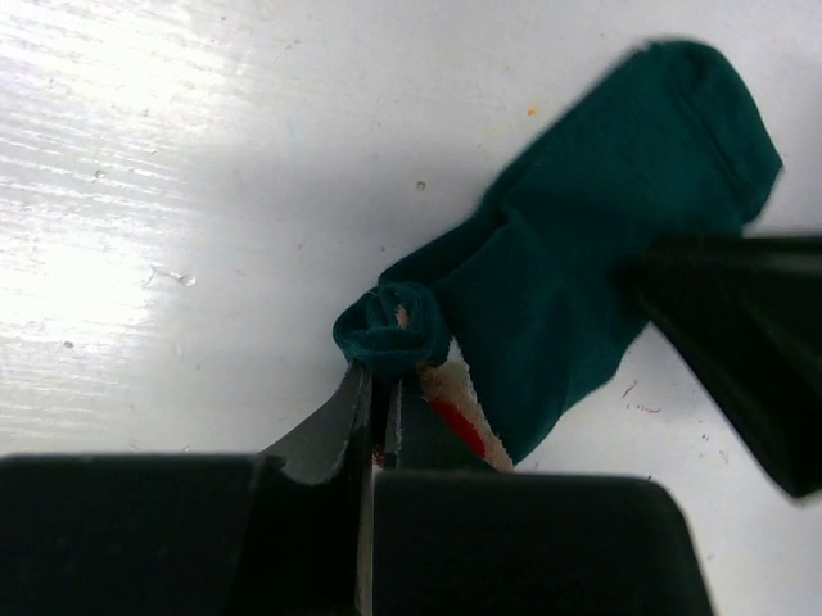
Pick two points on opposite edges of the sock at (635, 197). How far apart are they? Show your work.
Physical size: about 13.7 cm
Endpoints: (463, 356), (748, 94)
Size in pixels = sqrt((748 - 463)^2 + (356 - 94)^2) = 387 px
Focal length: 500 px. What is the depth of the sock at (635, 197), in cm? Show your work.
Depth = focal length * physical size / size in pixels = 500 * 13.7 / 387 = 17.7 cm
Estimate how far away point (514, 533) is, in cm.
3.2
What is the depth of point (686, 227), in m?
0.185
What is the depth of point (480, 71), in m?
0.151
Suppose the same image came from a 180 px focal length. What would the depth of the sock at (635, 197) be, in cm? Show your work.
Depth = focal length * physical size / size in pixels = 180 * 13.7 / 387 = 6.4 cm
